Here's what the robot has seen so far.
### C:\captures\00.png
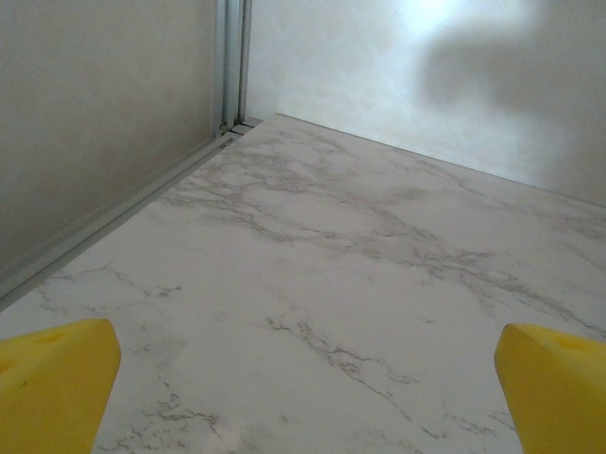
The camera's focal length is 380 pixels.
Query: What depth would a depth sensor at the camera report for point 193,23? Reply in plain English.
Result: The depth is 42.4 cm.
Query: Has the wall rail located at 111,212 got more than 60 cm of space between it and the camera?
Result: No
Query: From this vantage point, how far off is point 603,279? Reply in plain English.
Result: It's 32.6 cm away.
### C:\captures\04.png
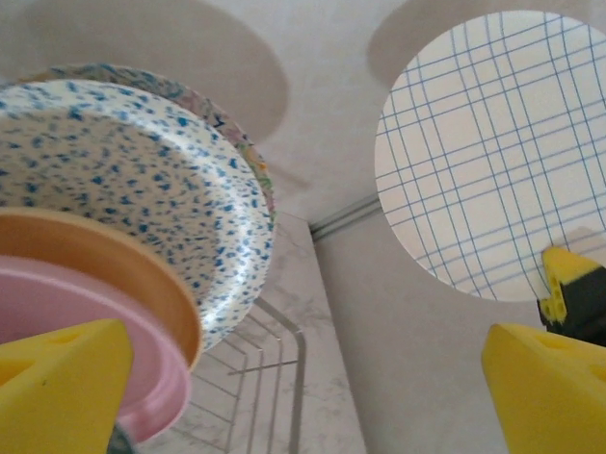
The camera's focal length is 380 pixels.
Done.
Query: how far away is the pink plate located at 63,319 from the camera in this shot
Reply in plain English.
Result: Roughly 22.5 cm.
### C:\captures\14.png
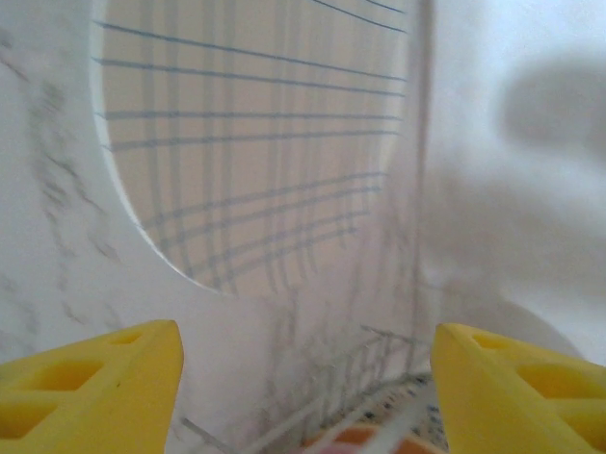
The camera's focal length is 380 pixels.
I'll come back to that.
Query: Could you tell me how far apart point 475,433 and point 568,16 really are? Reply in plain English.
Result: Best guess: 33.2 cm.
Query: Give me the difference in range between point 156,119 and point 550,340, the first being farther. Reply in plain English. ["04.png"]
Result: My estimate is 17.8 cm.
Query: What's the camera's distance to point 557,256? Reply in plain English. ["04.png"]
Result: It's roughly 32.7 cm from the lens.
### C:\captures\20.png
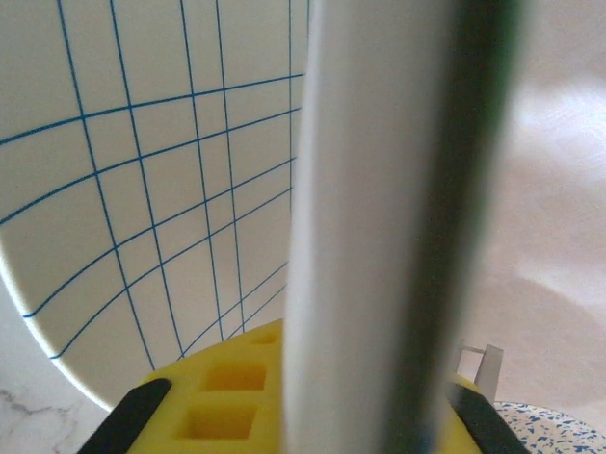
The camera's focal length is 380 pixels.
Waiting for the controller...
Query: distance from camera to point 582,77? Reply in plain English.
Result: Around 26.4 cm.
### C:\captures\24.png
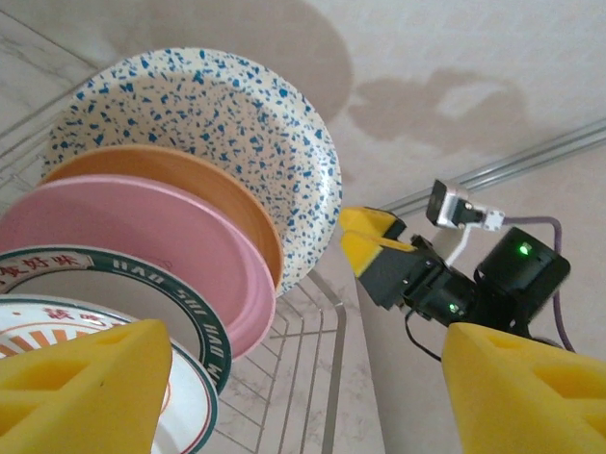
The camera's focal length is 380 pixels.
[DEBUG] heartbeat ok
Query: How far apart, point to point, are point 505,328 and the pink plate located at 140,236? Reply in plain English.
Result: approx 29.7 cm
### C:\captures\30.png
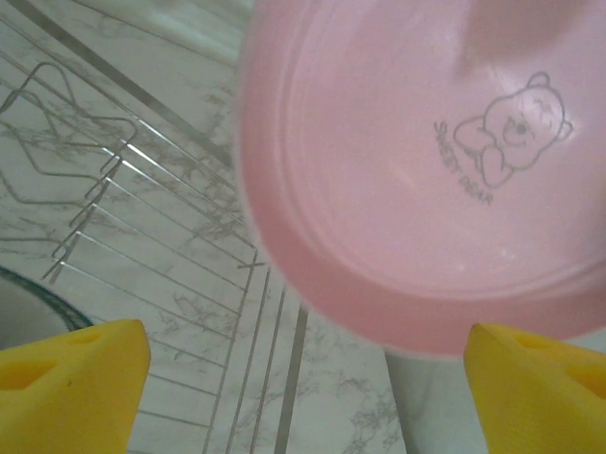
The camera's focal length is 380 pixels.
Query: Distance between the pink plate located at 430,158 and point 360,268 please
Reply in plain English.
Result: roughly 5.4 cm
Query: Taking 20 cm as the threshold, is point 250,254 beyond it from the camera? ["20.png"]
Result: No
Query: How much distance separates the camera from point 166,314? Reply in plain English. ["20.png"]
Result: 11.2 cm.
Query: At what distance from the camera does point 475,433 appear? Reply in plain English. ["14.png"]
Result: The camera is 7.3 cm from point 475,433.
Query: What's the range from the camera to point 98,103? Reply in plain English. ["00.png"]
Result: Somewhere near 33.3 cm.
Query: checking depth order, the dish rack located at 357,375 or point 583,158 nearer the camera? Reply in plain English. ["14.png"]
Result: Point 583,158 is closer to the camera.
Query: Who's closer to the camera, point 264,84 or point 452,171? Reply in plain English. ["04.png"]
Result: That's point 452,171.
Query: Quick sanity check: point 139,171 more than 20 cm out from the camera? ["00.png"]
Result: Yes
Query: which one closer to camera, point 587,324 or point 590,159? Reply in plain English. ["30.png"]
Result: Point 590,159 is in front.
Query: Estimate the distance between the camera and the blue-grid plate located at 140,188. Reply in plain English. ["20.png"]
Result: About 9.4 cm from the camera.
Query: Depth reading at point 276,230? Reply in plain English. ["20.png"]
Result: Roughly 15.4 cm from the viewpoint.
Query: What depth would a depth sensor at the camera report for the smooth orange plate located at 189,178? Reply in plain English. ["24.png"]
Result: Looks like 25.9 cm.
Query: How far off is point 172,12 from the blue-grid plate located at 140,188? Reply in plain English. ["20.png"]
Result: Around 4.4 cm, point to point.
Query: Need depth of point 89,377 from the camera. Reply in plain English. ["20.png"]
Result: Point 89,377 sits about 8.7 cm away.
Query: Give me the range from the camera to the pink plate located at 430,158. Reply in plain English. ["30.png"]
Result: About 14.2 cm.
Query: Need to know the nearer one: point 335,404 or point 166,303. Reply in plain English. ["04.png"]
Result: Point 166,303 is nearer the lens.
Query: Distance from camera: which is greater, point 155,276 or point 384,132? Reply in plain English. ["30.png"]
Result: Point 155,276 is further away.
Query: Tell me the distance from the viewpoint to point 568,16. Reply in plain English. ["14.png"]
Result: It's about 28.0 cm away.
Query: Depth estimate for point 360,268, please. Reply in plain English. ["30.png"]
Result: It's roughly 16.3 cm from the lens.
